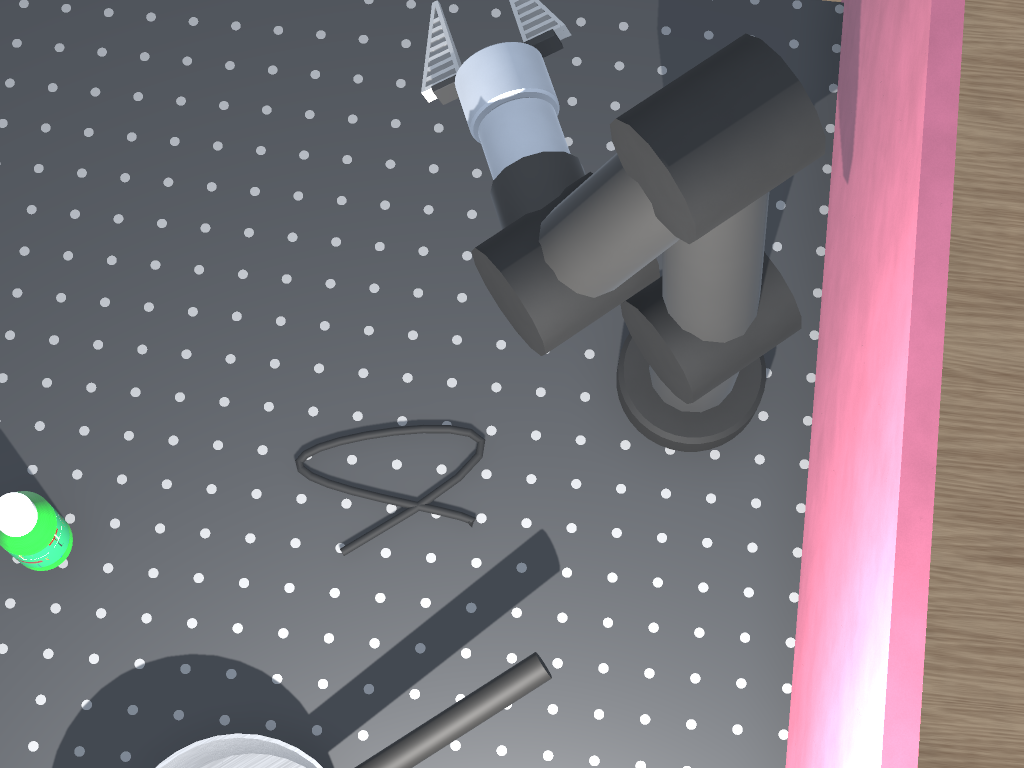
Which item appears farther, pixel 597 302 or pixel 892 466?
pixel 597 302

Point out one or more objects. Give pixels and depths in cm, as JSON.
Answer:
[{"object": "bottle", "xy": [33, 531], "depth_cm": 161.4}]

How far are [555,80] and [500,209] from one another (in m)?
0.323

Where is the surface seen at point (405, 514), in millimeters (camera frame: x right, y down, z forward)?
(-81, 99, 1706)

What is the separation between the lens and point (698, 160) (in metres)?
1.268

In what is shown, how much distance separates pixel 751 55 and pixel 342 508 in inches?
22.73

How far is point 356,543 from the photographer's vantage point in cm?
170.0

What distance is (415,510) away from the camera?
1.707 metres

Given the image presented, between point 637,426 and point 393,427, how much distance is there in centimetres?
18.8

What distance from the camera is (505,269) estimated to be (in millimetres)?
1451

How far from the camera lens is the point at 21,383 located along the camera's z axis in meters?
1.736

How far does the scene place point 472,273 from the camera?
5.779 feet

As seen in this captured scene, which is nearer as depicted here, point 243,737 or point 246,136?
point 243,737

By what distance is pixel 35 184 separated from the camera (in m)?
1.777

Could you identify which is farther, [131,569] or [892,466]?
[131,569]

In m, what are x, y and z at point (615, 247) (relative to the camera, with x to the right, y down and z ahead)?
(0.064, -0.085, 1.393)

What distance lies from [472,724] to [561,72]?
0.549 metres

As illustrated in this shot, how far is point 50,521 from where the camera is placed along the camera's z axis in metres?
1.628
